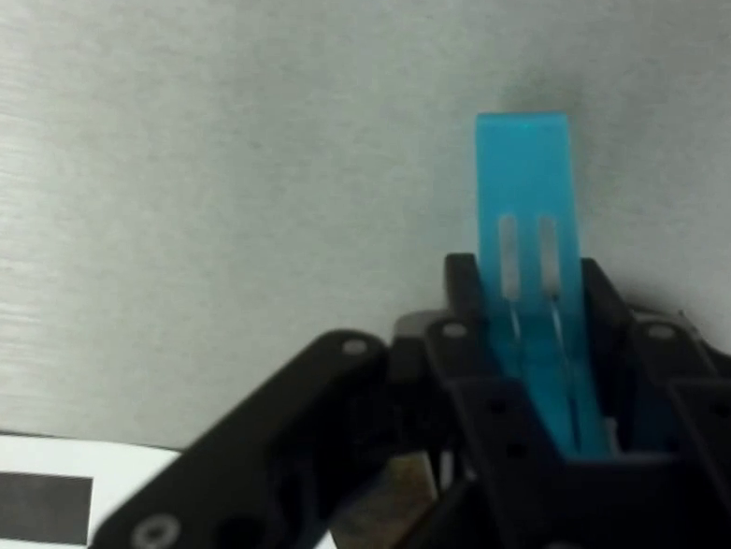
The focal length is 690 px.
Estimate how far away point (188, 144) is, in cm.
19.8
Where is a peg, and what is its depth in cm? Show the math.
Pixel: (523, 175)
Opposite edges: (484, 293), (582, 281)
Apparent span = √((582 − 484)² + (293 − 281)²) = 99 px
Real span ≈ 2.2 cm
Depth = focal length × real span / apparent span = 690 × 2.2 / 99 = 15.3 cm
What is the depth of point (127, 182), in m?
0.202
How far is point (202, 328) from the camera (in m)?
0.232
